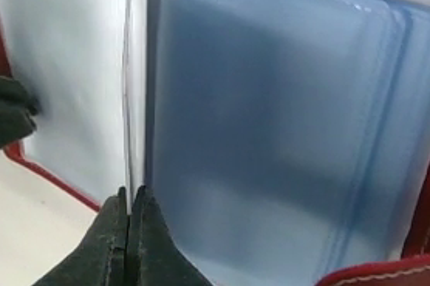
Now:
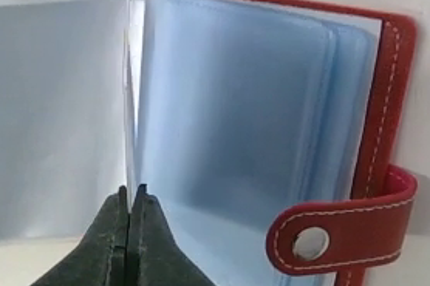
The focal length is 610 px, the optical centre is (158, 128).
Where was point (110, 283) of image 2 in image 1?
on the gripper
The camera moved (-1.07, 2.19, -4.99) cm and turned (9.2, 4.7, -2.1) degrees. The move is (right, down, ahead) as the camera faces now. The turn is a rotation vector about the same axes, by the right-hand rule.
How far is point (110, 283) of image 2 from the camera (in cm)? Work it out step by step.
Same point in image 1: it moves with the camera, so can't triangulate
Depth ≈ 9.1 cm
